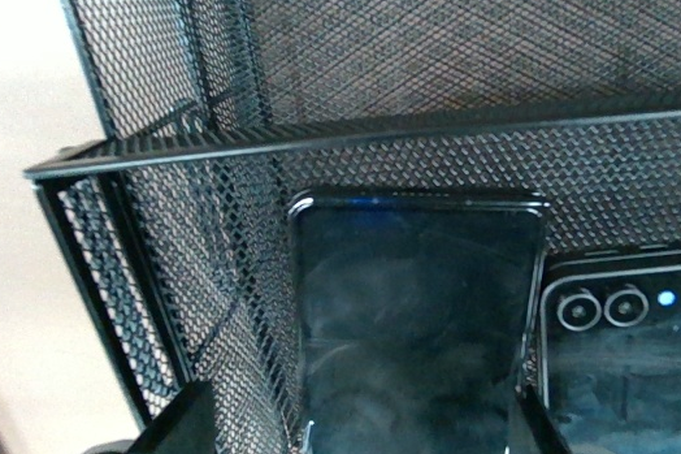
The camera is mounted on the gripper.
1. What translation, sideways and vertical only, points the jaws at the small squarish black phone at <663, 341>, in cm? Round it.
9 centimetres right / 2 centimetres up
